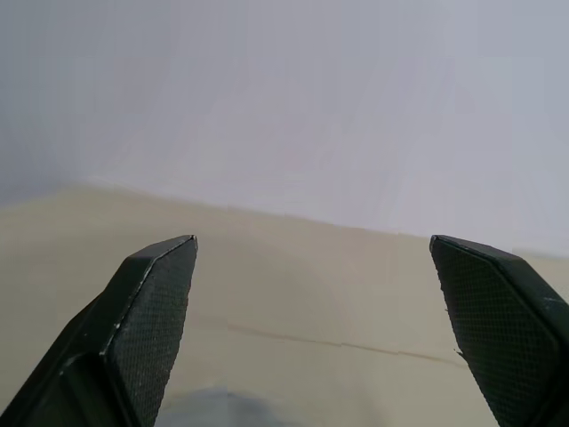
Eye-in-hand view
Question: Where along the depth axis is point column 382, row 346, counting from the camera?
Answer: 280 mm

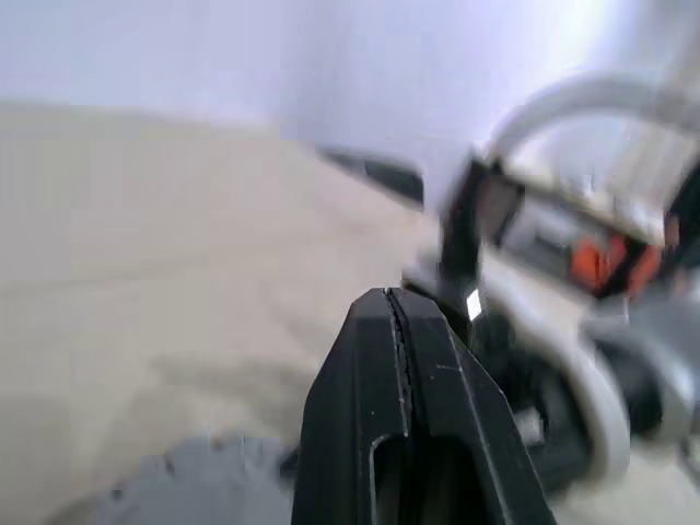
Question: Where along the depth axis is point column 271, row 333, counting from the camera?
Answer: 284 mm

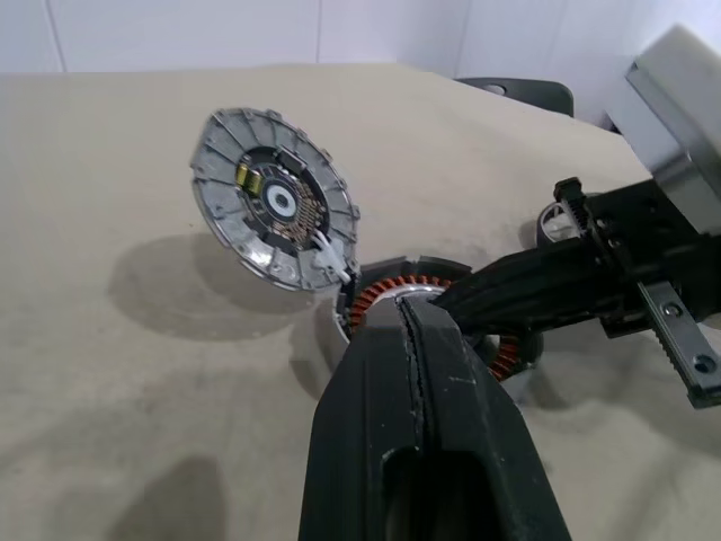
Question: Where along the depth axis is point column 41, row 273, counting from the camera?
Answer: 221 mm

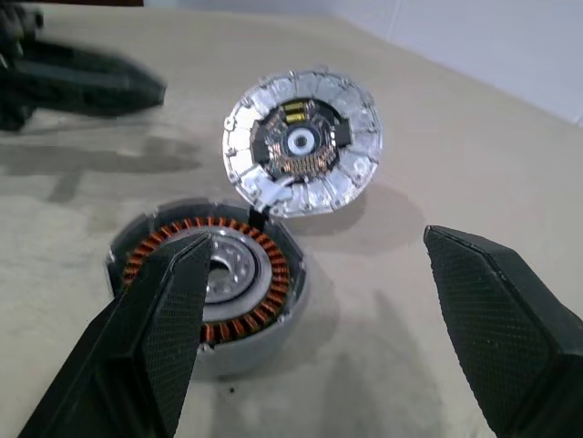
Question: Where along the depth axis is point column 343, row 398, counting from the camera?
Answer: 151 mm

